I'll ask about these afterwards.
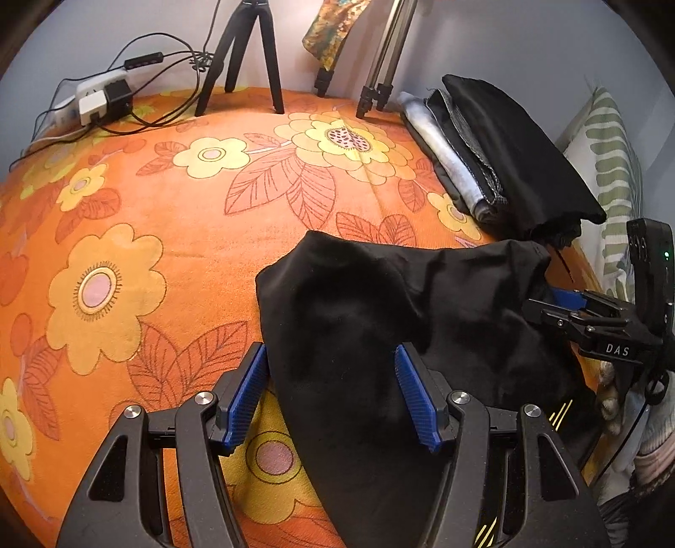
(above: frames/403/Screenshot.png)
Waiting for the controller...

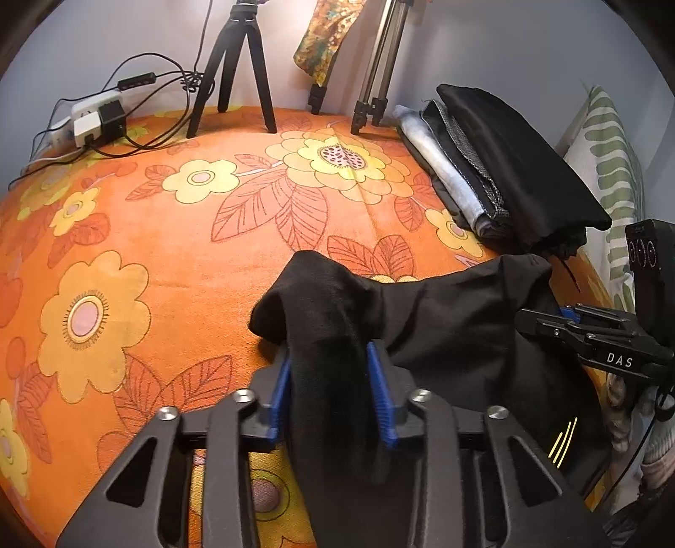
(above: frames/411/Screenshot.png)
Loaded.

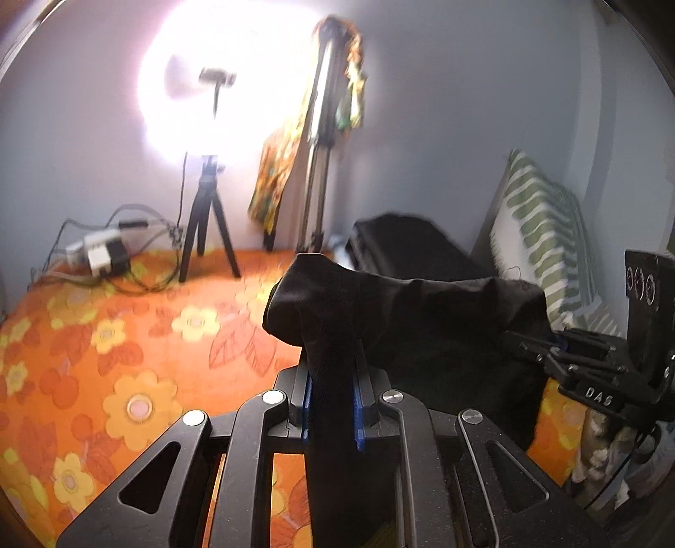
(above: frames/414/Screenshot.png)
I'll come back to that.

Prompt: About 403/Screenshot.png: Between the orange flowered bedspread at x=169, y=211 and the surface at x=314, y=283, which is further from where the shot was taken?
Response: the orange flowered bedspread at x=169, y=211

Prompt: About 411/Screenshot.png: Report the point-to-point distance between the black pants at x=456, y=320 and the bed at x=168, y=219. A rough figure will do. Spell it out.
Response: twenty-one centimetres

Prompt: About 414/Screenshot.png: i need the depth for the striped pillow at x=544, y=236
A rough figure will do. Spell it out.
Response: fifty-four centimetres

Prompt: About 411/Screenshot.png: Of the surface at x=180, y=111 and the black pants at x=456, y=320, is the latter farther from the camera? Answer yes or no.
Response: no

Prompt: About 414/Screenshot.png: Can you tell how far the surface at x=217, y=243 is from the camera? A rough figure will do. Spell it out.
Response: fifty-three centimetres

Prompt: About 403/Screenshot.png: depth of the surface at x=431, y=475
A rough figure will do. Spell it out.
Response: ten centimetres

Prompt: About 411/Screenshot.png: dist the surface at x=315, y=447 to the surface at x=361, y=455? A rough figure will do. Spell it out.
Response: two centimetres

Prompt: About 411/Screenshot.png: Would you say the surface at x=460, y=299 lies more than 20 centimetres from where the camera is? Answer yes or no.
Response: no

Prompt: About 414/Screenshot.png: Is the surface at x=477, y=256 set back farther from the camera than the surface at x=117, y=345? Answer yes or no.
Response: yes

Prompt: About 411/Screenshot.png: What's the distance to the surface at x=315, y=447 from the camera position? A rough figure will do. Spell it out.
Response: nine centimetres

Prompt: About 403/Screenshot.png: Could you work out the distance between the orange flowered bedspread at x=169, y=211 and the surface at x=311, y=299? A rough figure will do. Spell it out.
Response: thirteen centimetres

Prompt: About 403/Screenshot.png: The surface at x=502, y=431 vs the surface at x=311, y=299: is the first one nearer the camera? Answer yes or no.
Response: yes

